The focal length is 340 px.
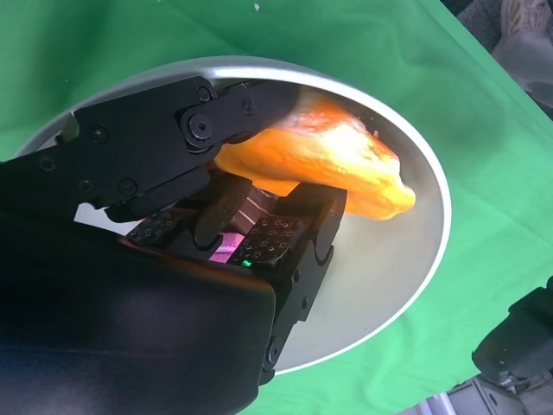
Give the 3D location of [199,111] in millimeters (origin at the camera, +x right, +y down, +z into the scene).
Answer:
(-19, -23, 80)

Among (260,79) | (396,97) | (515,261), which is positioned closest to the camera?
(260,79)

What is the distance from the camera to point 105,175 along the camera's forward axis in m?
0.070

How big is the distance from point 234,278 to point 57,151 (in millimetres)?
44

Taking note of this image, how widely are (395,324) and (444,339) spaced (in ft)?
0.302

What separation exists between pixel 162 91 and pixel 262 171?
69mm

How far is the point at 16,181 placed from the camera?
6.1 centimetres

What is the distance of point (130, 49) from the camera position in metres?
0.171

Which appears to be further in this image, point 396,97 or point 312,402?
point 312,402

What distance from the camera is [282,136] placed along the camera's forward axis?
134 millimetres

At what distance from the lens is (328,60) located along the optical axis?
18.9cm

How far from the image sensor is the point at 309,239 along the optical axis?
0.109 meters

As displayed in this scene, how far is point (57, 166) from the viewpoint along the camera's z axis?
6.4 cm

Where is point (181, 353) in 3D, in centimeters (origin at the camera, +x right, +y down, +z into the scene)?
(-1.9, 2.8, 6.5)

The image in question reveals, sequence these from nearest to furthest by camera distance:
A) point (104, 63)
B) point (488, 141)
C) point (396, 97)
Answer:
point (104, 63)
point (396, 97)
point (488, 141)

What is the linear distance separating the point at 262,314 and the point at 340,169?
0.078 m

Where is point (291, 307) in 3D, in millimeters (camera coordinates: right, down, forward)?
(3, 29, 96)

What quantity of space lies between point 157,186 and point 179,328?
3.3 centimetres

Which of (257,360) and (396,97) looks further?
(396,97)

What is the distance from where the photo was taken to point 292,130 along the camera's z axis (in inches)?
5.26

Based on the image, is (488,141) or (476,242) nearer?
(488,141)

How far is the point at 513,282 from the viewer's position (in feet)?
1.178

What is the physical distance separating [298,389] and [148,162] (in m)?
0.457
